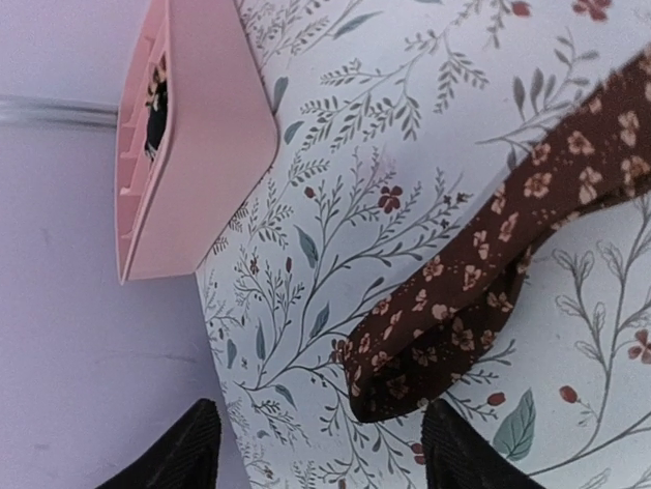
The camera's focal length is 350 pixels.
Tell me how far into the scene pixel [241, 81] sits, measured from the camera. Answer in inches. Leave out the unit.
9.3
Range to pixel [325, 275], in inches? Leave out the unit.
8.0
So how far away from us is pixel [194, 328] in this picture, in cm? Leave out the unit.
41.0
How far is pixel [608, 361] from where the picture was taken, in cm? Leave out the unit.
9.0
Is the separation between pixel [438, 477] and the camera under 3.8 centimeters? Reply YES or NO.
NO
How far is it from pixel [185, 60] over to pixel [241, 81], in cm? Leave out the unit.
4.6
